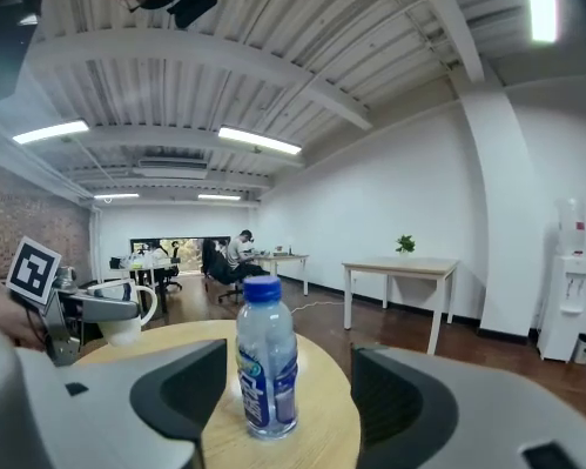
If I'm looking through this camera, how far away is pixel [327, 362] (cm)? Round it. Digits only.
30

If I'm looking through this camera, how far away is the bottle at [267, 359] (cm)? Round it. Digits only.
15

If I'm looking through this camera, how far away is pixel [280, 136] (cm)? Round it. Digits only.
307

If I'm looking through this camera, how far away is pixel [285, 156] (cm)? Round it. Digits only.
345

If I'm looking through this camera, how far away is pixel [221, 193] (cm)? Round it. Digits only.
514

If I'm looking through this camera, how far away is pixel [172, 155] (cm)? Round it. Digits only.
317

